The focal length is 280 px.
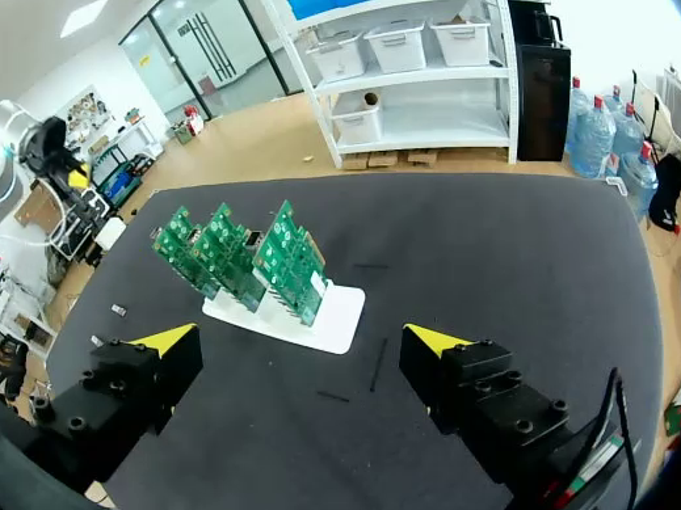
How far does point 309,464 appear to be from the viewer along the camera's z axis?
0.692ft

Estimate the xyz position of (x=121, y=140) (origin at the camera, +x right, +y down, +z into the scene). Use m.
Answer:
(-3.358, -1.724, 3.015)

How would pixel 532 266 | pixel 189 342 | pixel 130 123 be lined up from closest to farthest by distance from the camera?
pixel 189 342, pixel 532 266, pixel 130 123

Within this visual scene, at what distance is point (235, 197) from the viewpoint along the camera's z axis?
540 millimetres

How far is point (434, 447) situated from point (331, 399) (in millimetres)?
115

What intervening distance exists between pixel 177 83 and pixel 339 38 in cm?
359.4

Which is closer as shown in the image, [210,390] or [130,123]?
[210,390]

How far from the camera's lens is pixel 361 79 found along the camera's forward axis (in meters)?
1.218

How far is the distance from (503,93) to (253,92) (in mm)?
3200

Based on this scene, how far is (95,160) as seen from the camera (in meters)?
2.621

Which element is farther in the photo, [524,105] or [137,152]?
[137,152]

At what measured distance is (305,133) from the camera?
7.443 ft

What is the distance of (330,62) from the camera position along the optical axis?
1.218m

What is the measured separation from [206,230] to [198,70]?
4.255 metres

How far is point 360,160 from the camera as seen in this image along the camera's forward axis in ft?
5.531

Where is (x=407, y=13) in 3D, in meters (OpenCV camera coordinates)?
(0.453, -1.409, 1.144)

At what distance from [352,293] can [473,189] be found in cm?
22.9

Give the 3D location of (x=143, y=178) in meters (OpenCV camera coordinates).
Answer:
(-2.826, -1.065, 3.157)

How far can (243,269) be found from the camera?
11.28 inches

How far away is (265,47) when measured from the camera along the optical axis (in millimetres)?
2584

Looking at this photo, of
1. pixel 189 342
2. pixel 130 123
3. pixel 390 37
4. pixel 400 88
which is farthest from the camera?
pixel 130 123

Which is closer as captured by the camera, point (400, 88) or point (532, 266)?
point (532, 266)

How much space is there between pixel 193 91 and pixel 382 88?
3.298m
